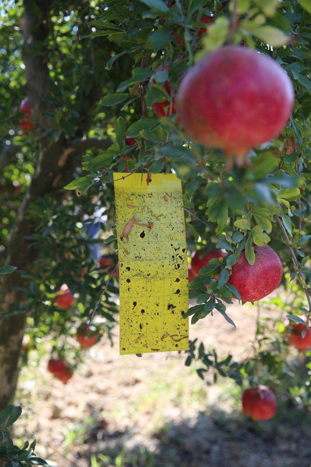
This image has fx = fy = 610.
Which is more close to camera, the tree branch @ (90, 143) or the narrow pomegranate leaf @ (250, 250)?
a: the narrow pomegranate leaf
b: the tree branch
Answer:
a
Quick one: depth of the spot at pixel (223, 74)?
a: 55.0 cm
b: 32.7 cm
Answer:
a
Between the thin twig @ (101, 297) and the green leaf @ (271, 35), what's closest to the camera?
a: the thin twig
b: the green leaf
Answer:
b
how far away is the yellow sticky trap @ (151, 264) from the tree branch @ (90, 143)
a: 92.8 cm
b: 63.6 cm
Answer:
b
